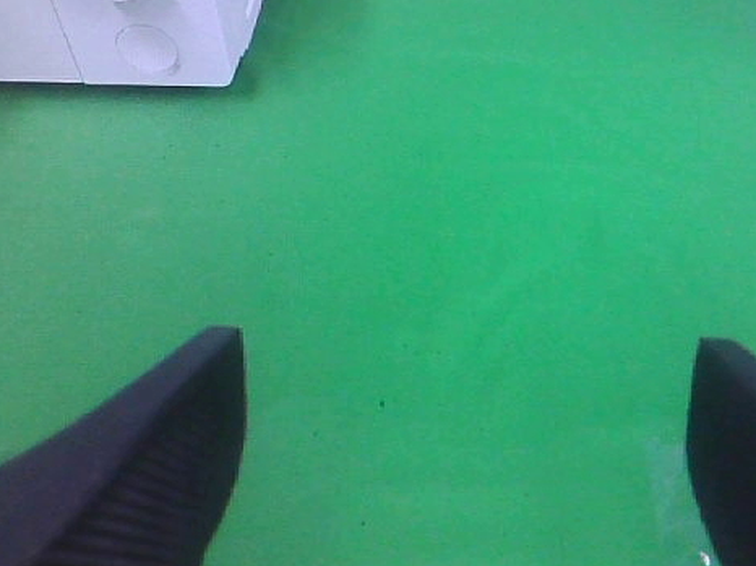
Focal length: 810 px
[request] which way should the small round white button at (146, 46) move sideways to be horizontally centered in the image? one word please.
[reply] Right.
[request] Is the small round white button at (146, 46) less wide than 1 cm? Reply YES or NO.
[reply] NO.
